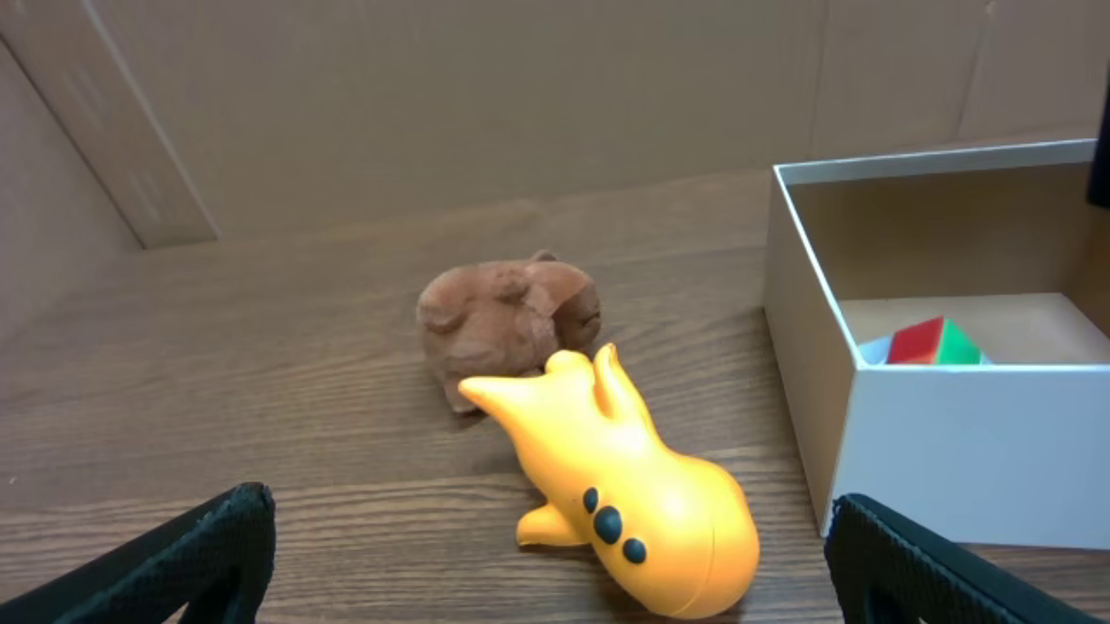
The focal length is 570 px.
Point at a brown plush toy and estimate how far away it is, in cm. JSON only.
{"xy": [510, 311], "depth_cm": 32.7}
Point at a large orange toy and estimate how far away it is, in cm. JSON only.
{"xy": [649, 503], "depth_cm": 20.4}
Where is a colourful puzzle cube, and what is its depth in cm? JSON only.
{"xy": [930, 344], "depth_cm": 24.8}
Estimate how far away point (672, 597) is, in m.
0.199
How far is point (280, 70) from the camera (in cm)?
54.5
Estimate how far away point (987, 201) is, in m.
0.326
